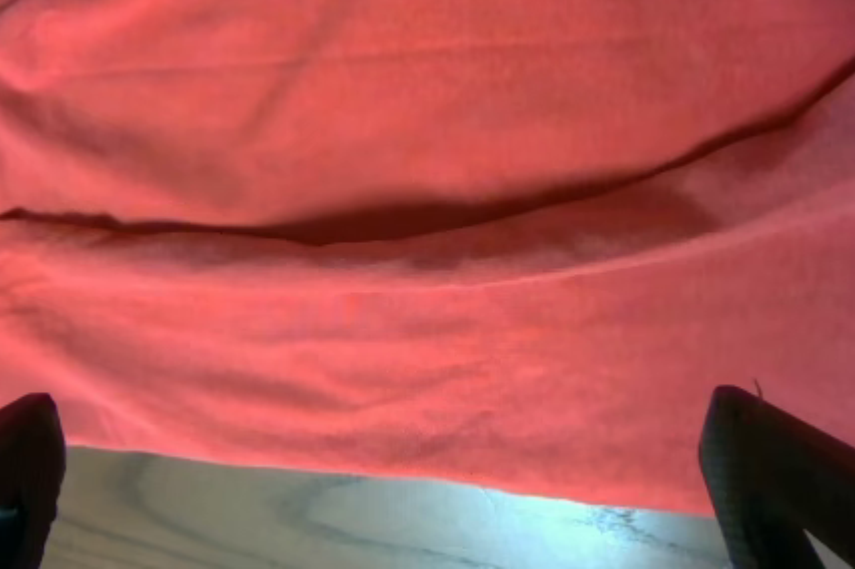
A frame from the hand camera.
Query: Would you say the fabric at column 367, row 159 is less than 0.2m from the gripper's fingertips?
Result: Yes.
